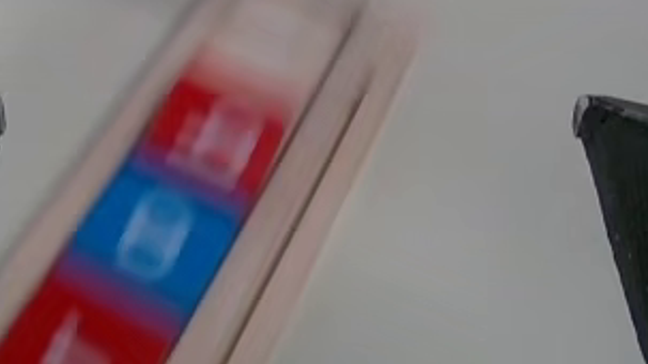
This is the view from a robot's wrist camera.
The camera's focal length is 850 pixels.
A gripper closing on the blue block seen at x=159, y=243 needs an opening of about 3.1 cm.
